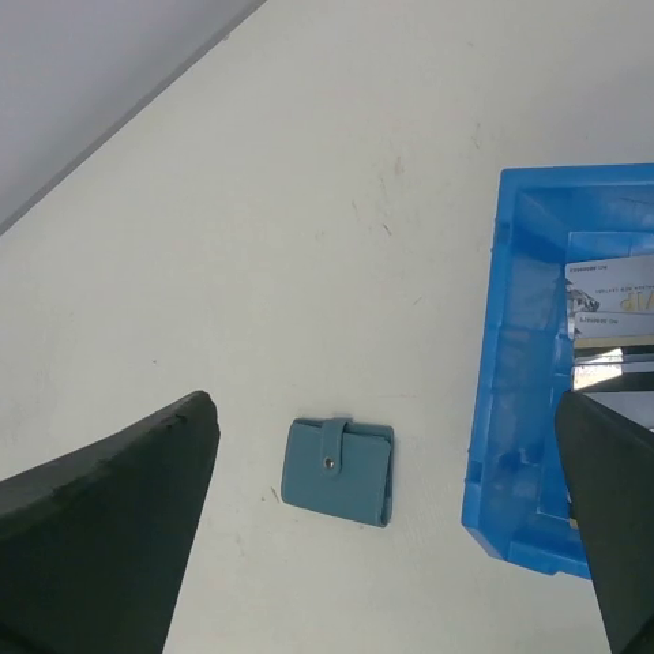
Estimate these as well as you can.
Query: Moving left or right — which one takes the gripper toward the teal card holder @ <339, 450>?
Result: Left
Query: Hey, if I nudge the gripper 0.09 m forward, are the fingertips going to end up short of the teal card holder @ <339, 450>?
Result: Yes
